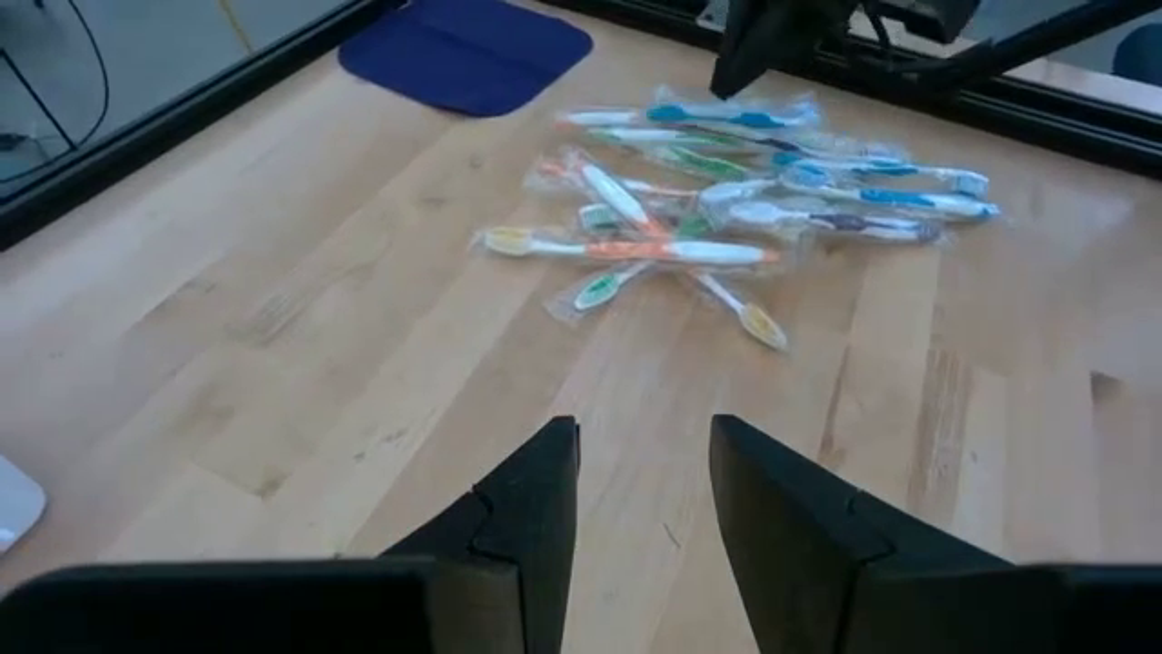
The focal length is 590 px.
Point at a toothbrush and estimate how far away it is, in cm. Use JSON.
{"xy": [514, 242], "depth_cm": 38.7}
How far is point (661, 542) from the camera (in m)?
0.276
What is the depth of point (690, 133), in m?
0.470
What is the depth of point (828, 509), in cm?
6.9
